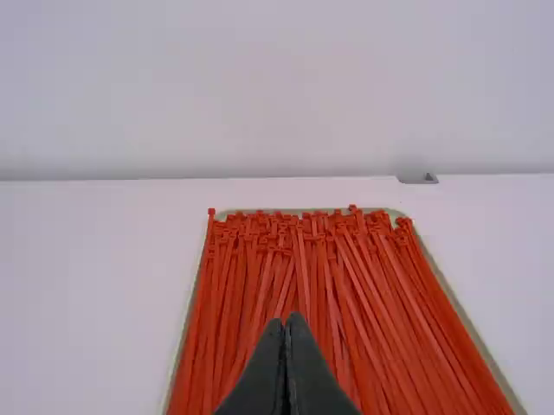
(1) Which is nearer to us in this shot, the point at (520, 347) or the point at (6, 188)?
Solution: point at (520, 347)
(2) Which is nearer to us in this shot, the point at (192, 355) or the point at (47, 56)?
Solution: point at (192, 355)
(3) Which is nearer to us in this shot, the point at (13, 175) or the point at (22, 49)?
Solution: point at (22, 49)
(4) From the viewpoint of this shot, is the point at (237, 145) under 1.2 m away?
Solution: Yes
